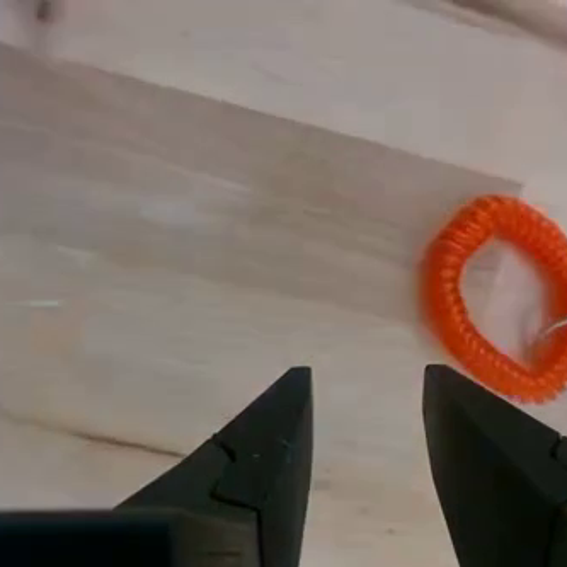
Your fingertips get to the red-orange coil at <494, 218> if you move the hand 3.5 cm right, 2.5 cm up and 5.2 cm forward.
